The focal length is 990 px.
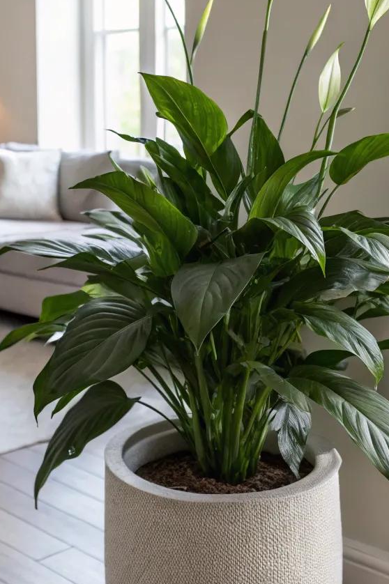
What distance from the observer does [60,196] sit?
5393 millimetres

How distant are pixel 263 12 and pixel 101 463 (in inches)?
58.5

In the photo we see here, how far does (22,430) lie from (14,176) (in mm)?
2292

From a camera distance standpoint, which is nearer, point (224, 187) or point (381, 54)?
point (224, 187)

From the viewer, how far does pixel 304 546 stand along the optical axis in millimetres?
1710

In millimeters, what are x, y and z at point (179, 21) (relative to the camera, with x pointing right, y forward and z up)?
(-88, 5790, 1600)

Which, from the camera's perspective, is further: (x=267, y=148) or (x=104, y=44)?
(x=104, y=44)

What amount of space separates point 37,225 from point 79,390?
3.68 metres

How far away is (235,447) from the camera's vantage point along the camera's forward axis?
1802 mm

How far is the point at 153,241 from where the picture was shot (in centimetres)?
168

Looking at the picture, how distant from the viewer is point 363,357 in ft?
5.09

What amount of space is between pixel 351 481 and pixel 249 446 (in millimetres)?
486

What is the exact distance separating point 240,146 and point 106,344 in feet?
2.99

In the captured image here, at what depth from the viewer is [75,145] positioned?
19.7 feet

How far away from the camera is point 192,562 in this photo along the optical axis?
1.66 metres

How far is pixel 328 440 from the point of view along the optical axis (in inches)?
88.5

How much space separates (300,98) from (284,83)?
0.06 metres

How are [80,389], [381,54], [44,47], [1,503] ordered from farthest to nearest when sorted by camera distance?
1. [44,47]
2. [1,503]
3. [381,54]
4. [80,389]

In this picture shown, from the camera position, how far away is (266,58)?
2.27 metres

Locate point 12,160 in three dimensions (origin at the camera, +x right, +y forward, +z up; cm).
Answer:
(-99, 534, 72)

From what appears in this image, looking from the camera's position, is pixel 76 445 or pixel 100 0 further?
pixel 100 0

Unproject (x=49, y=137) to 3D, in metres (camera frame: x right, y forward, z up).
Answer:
(-0.86, 5.82, 0.92)

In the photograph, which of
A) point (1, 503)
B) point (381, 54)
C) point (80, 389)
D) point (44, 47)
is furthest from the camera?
point (44, 47)
